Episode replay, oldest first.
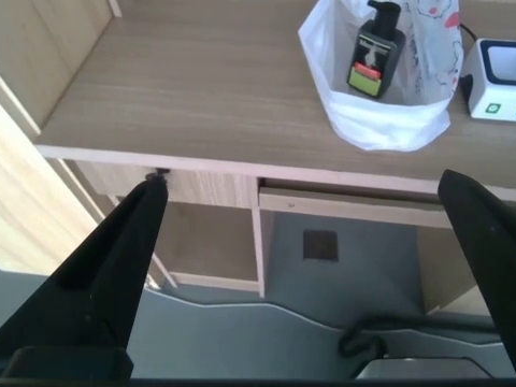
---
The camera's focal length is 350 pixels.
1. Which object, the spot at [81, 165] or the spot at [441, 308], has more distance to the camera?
the spot at [441, 308]
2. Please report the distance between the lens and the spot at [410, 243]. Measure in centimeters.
113.4cm
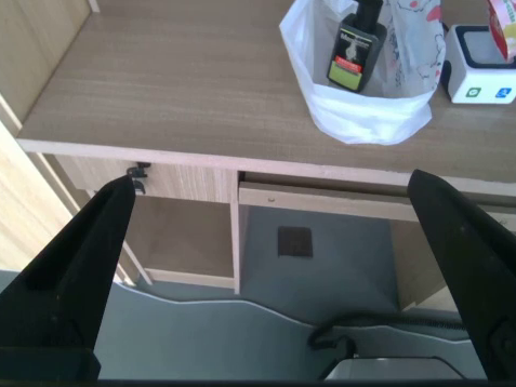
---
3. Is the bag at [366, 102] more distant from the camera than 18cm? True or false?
true
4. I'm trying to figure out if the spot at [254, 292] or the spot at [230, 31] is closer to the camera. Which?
the spot at [230, 31]
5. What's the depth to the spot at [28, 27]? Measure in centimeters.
47.8cm
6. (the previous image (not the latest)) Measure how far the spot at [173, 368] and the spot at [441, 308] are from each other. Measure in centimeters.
73.5cm
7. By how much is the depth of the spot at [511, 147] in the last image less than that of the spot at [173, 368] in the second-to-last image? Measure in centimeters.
44.9cm
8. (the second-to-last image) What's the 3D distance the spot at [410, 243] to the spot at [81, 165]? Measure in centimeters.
98.9cm
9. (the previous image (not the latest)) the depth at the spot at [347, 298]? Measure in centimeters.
104.3cm
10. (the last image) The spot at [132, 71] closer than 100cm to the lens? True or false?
true
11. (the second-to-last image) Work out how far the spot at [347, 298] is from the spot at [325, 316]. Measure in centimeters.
8.9cm
